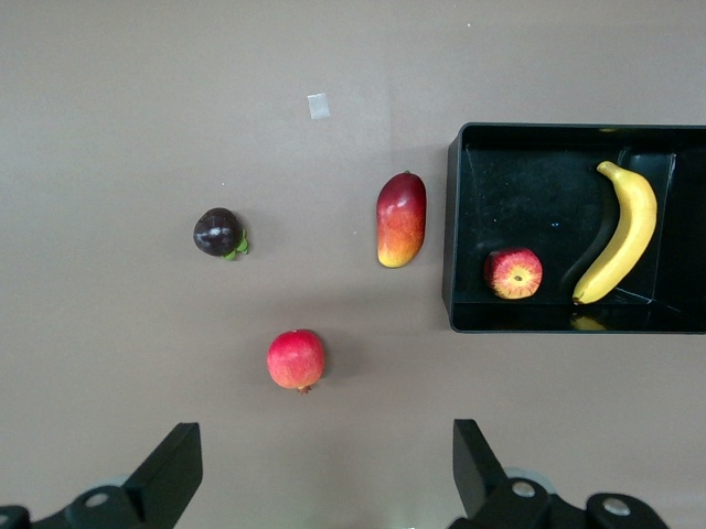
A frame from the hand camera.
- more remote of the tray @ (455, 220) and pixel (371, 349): pixel (371, 349)
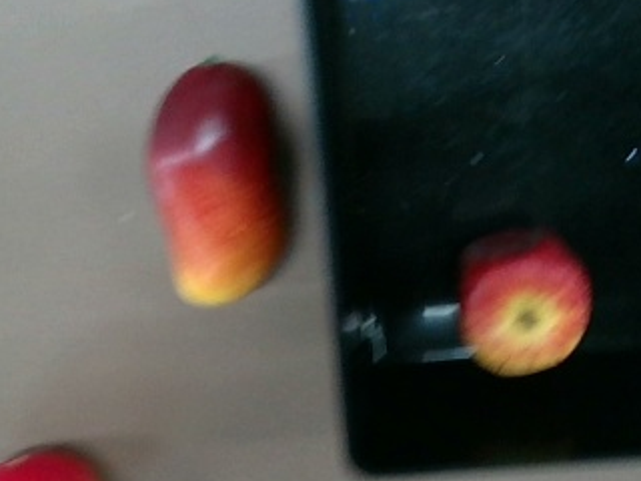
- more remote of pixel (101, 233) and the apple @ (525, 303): pixel (101, 233)
